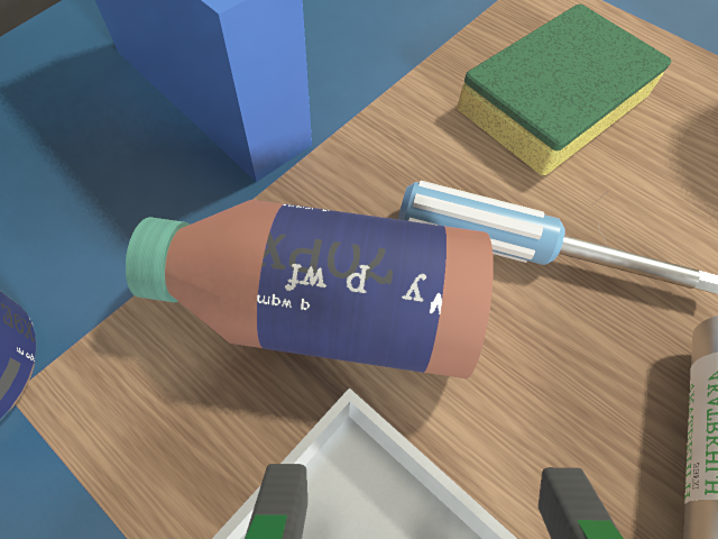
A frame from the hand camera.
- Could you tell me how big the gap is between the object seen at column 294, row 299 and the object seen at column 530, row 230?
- 1.2 centimetres
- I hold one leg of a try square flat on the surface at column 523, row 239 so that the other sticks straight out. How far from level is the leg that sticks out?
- 37 degrees
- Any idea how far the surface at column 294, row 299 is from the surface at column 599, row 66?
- 20.2 centimetres
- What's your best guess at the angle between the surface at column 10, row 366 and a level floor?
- 90 degrees
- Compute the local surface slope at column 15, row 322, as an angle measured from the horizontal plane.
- 90 degrees
